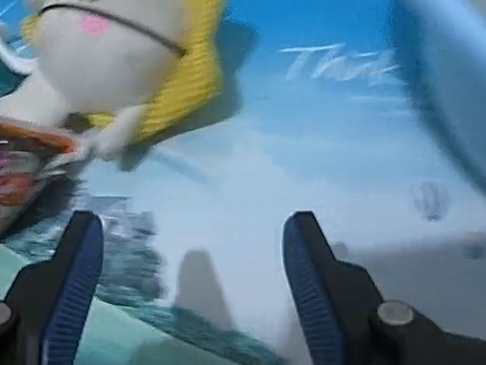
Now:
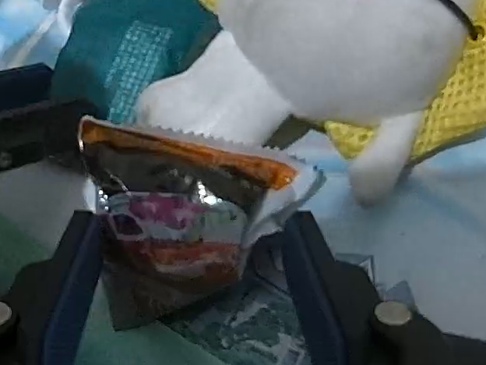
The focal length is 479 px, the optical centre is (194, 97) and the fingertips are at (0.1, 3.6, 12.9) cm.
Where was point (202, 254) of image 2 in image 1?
[11, 180]
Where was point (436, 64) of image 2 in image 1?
[141, 72]
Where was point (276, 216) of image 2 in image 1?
[63, 166]
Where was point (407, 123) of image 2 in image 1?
[132, 111]
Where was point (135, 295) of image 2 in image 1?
out of view
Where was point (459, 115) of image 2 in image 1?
[171, 104]
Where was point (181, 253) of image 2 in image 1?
[1, 181]
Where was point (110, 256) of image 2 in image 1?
out of view
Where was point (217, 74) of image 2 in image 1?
[31, 89]
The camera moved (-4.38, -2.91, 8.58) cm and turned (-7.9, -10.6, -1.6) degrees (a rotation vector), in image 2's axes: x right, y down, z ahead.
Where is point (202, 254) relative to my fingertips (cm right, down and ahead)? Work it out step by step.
Match in image 1: (11, 180)
Lens distortion: noticeable, but triangulation still works here
Corrected for the turn = (11, 180) rotated by (7.9, 10.6, 1.6) degrees = (107, 107)
Shift in y = 107 - 254 = -147 px
Pixels from centre = 107 - 97 = 10 px
Depth = (focal length * move down - pixels from centre * move ahead) / shift = (479 * (-2.91) - 10 * 8.58) / (-147) = (-1393.89 - 85.8) / (-147) = -1479.69 / (-147) = 10.1 cm
Right of the camera = (x - centre x) * depth / focal length = (202 - 194) * 10.1 / 479 = 0.2 cm
Down from the camera = (y - centre y) * depth / focal length = (254 - 97) * 10.1 / 479 = 3.3 cm
Offset = (right, down, depth) - fingertips = (0.2, 3.3, 10.1) - (0.1, 3.6, 12.9) = (0.1, -0.3, -2.8) cm
Between the fingers? maybe
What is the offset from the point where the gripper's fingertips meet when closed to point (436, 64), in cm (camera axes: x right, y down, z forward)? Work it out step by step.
Match in image 1: (141, 72)
Lens distortion: too large to triangulate
Estimated depth ~ 11.4 cm
Right of the camera ~ 6.4 cm
Down from the camera ~ -0.9 cm
Offset = (right, down, depth) - fingertips = (6.4, -0.9, 11.4) - (0.1, 3.6, 12.9) = (6.3, -4.5, -1.5) cm
Between the fingers? no
